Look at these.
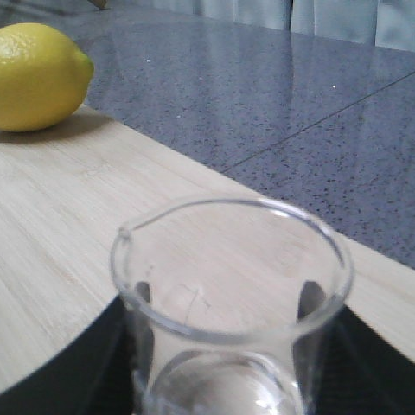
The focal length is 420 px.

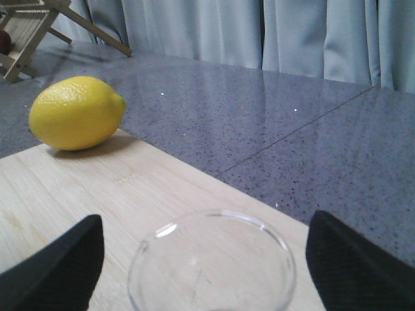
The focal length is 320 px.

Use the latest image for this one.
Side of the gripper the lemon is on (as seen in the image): left
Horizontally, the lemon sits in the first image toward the left.
